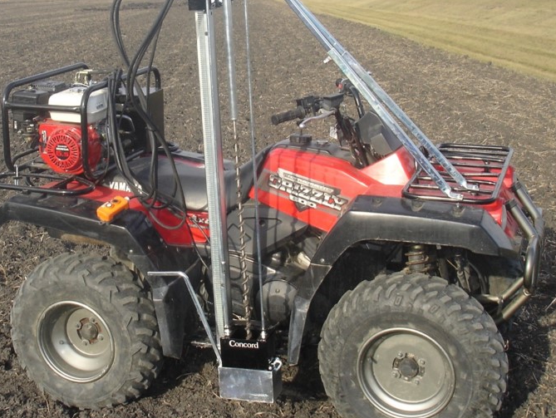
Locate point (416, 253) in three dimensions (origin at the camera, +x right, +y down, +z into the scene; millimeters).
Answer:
(644, 204, 3318)

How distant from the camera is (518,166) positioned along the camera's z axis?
25.4 ft

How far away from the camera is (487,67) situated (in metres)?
15.3

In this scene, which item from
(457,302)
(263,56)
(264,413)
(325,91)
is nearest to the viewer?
(457,302)

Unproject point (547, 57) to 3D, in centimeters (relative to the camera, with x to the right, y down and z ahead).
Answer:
(696, -392, 1845)

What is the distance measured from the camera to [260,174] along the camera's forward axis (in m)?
3.67

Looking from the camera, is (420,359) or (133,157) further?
(133,157)

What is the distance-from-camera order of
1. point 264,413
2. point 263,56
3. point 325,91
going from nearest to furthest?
point 264,413, point 325,91, point 263,56

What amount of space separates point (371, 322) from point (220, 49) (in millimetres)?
16095

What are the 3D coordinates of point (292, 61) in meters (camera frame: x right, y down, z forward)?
(0.33, -3.41, 16.32)

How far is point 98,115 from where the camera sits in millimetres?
3641

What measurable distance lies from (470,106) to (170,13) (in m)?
27.7

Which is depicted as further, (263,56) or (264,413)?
(263,56)

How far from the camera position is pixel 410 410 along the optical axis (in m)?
3.31

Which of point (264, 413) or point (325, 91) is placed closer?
point (264, 413)

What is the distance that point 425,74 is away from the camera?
47.3 feet

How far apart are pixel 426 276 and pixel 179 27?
25176mm

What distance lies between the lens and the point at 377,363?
3.35 meters

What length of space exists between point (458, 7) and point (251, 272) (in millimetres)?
38326

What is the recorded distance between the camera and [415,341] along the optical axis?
327cm

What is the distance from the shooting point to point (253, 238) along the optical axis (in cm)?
363

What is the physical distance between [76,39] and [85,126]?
2079 cm

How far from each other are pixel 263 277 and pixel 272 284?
71 mm
